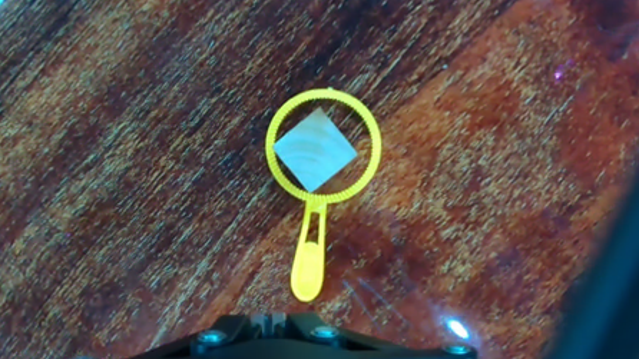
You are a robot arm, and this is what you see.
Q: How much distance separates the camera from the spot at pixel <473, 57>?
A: About 340 millimetres
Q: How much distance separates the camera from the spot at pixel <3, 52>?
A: About 344 millimetres
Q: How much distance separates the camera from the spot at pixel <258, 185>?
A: About 345 millimetres
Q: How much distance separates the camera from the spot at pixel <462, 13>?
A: About 339 millimetres
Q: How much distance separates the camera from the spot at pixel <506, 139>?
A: About 342 millimetres
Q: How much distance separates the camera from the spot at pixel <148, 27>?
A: About 342 millimetres
